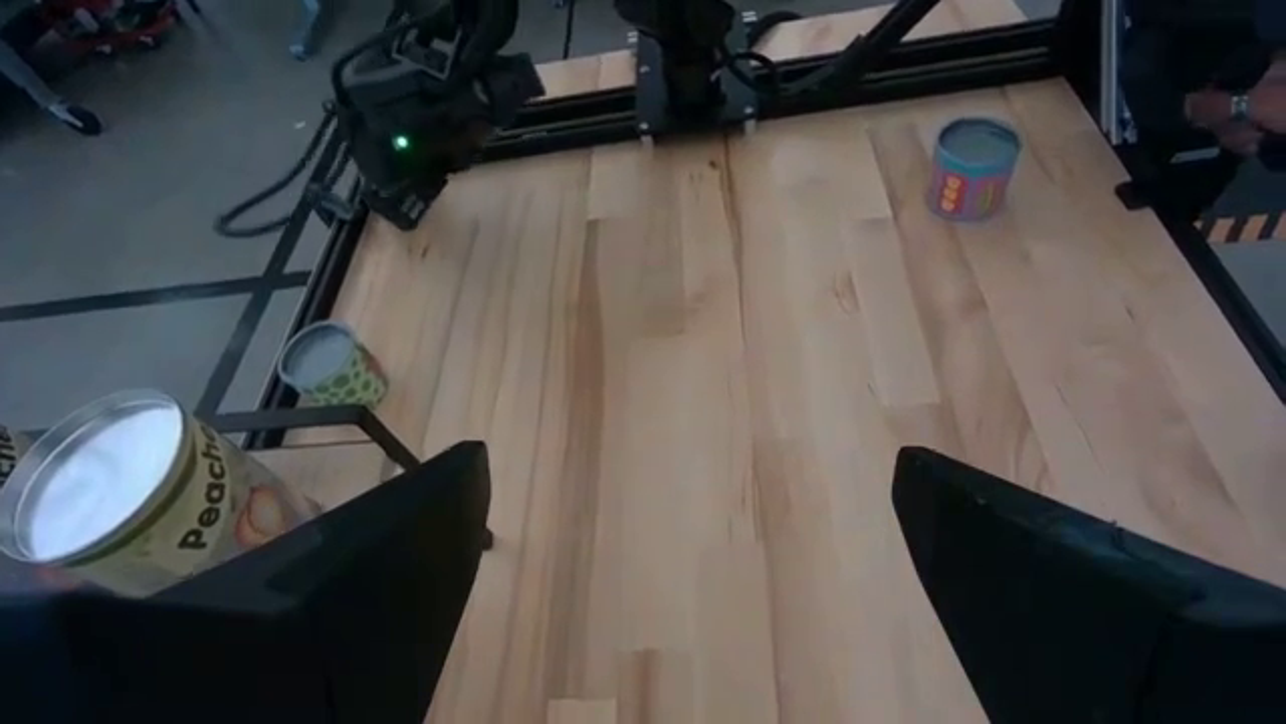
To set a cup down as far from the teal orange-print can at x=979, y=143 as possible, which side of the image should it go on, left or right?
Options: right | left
left
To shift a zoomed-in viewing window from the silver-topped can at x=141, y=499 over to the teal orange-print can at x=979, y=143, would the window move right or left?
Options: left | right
right
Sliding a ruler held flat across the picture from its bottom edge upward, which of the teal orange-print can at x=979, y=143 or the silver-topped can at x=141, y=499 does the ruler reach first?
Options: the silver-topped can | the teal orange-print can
the silver-topped can
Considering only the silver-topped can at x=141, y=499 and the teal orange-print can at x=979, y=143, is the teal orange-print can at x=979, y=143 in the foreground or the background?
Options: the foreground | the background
the background
